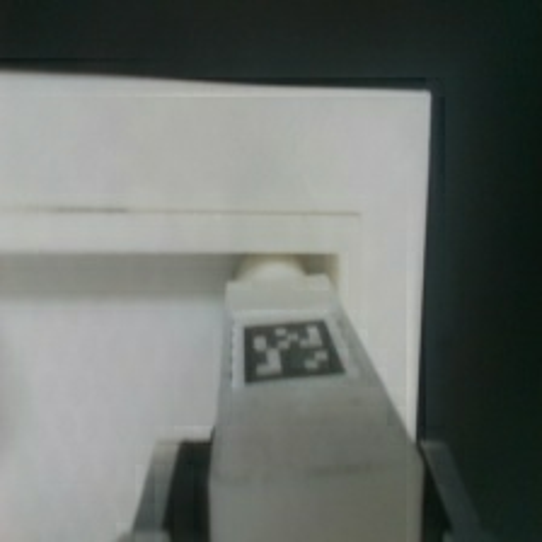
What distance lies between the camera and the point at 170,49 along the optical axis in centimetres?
13.2

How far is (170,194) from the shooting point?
0.111 meters

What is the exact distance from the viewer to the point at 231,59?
0.134 meters

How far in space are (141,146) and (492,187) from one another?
0.416 ft

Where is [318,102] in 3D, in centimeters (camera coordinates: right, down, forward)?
(1.3, -2.7, 11.1)

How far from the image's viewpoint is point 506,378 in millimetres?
157

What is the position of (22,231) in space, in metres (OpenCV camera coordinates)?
(-0.072, -0.006, 0.110)

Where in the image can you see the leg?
(301,388)

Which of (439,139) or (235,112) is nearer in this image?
(235,112)

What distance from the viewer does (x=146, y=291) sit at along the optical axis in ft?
0.457

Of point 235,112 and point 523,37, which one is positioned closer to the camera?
point 235,112

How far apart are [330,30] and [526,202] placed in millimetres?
85

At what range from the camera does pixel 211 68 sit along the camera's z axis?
0.134 metres

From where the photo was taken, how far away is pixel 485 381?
0.156m

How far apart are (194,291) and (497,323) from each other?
0.119 meters

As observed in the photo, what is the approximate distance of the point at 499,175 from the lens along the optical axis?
0.146 metres

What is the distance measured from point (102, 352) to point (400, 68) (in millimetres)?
123
